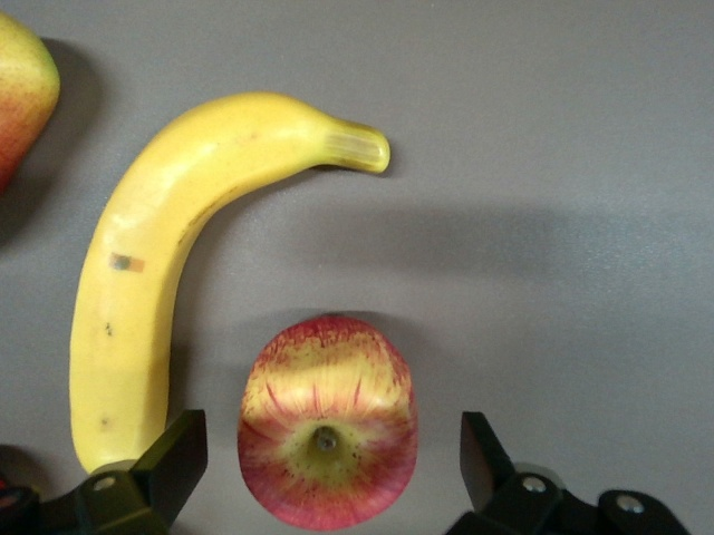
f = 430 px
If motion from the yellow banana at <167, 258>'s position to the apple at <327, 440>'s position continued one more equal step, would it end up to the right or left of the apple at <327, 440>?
Right

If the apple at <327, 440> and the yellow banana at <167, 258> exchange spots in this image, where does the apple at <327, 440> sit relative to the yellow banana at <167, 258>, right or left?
Left

